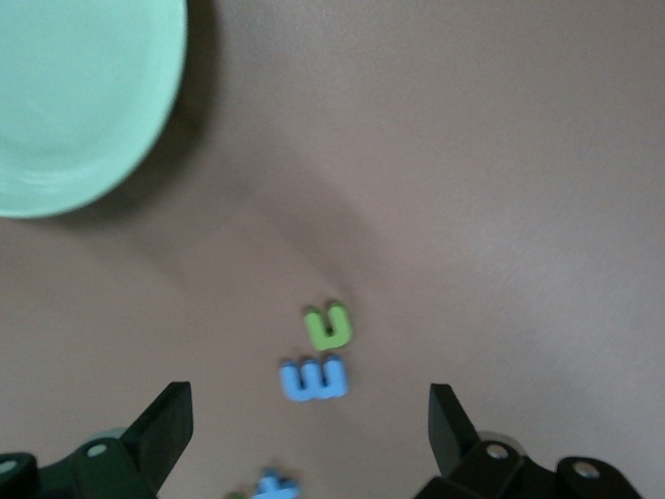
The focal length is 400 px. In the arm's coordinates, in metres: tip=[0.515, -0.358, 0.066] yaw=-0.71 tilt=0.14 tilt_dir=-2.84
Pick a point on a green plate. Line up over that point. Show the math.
Green plate: pixel (90, 68)
Where the gripper would land: (326, 336)
Error right in the picture ≈ -0.121 m
Error up in the picture ≈ 0.150 m
Picture right, in the arm's axes = (cos(yaw), sin(yaw)) = (cos(-0.71), sin(-0.71)) = (0.758, -0.652)
Picture up, in the arm's axes = (-sin(yaw), cos(yaw)) = (0.652, 0.758)
Move = error right × picture right + error up × picture up = -0.121 × (0.758, -0.652) + 0.150 × (0.652, 0.758) = (0.006, 0.193) m
Goal = tip + move = (0.515, -0.358) + (0.006, 0.193) = (0.521, -0.165) m
Distance to move = √(0.006² + 0.193²) = 0.193 m
Lined up already (within 0.02 m)? 0.193 ≥ 0.02, so no
